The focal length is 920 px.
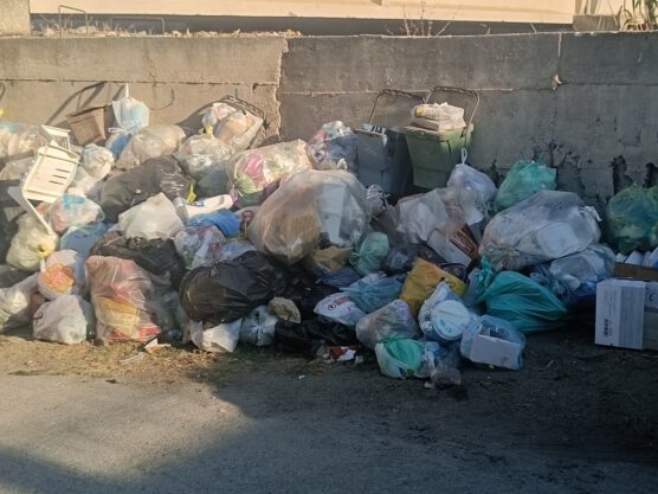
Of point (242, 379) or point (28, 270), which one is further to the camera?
point (28, 270)

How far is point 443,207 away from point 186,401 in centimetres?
234

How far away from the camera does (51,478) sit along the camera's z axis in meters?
3.84

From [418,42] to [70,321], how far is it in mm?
3299

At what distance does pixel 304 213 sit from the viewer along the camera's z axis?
5946mm

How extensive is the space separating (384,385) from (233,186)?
2.83m

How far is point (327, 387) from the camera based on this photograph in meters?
4.82

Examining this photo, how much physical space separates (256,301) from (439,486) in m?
2.33

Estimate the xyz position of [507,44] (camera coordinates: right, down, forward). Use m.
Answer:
(1.27, -1.44, 6.58)

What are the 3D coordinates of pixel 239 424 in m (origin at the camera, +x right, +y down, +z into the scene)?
(-0.42, 0.85, 4.36)

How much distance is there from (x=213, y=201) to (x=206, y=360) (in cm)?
183

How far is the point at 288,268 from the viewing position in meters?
5.92

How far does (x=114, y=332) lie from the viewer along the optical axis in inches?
229

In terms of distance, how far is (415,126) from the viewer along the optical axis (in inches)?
265

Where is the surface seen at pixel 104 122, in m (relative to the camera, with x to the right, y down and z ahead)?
(-2.05, -1.13, 8.66)

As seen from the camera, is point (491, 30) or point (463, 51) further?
point (491, 30)

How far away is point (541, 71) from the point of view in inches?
254

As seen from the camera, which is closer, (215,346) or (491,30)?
(215,346)

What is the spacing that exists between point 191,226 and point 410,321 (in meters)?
2.00

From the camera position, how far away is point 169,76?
851 centimetres

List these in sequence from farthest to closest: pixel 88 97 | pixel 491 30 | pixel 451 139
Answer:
1. pixel 491 30
2. pixel 88 97
3. pixel 451 139

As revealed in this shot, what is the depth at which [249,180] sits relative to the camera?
22.9 feet

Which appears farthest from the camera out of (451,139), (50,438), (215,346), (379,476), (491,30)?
(491,30)
